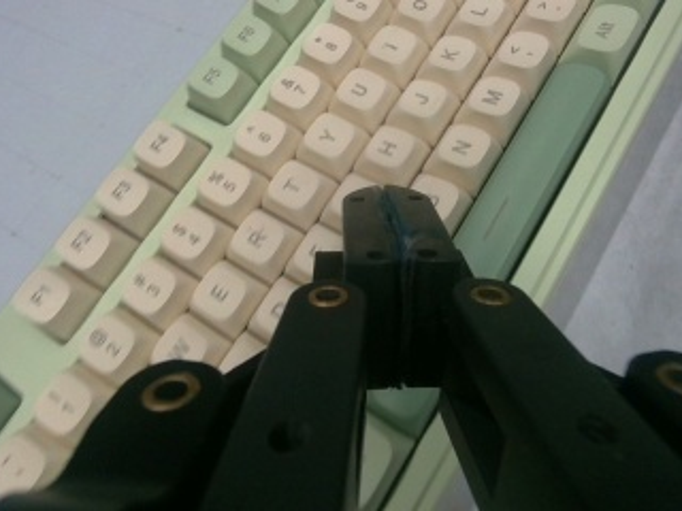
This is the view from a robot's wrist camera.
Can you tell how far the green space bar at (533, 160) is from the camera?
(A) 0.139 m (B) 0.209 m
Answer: (A)
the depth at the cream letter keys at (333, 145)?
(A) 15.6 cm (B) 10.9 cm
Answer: (A)
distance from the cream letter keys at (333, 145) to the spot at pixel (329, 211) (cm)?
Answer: 2.3 cm
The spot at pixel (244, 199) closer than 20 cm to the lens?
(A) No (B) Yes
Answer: (B)
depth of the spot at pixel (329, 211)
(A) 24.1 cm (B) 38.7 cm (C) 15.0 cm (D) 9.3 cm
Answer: (C)
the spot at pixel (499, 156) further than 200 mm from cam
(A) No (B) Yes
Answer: (A)
